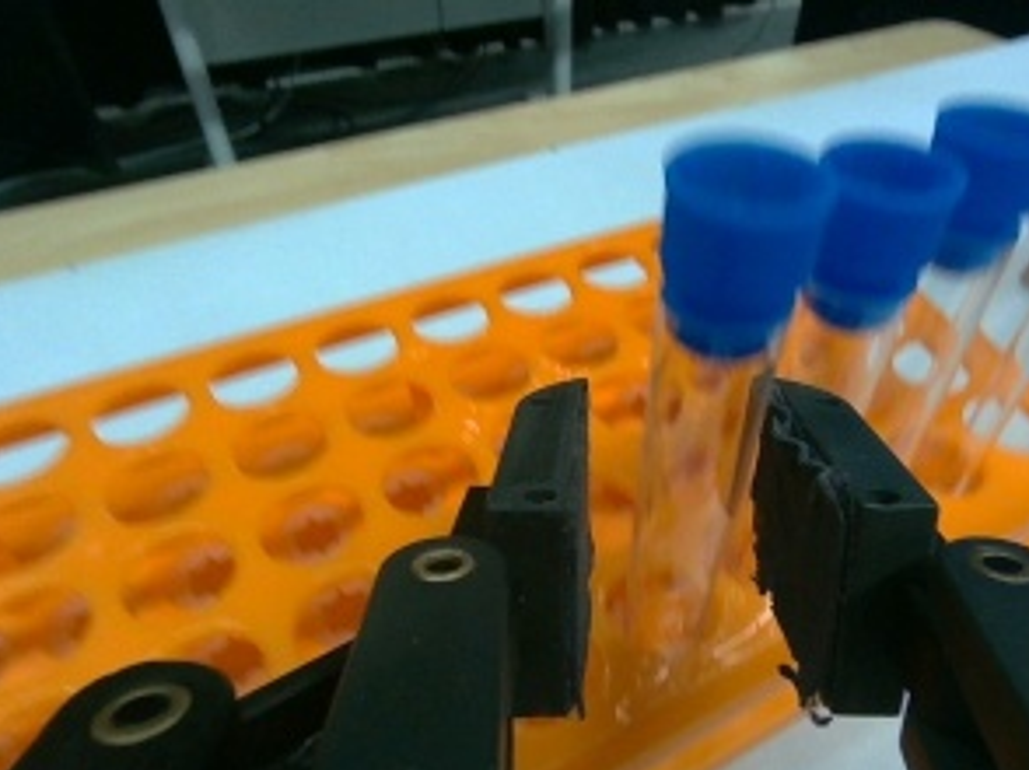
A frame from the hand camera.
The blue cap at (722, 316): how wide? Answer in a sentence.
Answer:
The real-world width of the blue cap at (722, 316) is close to 14 millimetres.
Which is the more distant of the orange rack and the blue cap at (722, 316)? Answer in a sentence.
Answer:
Between the orange rack and the blue cap at (722, 316), the object deeper in the scene is the orange rack.
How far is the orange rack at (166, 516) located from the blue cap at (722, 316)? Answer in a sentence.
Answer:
The Euclidean distance from the orange rack at (166, 516) to the blue cap at (722, 316) measures 117 millimetres.
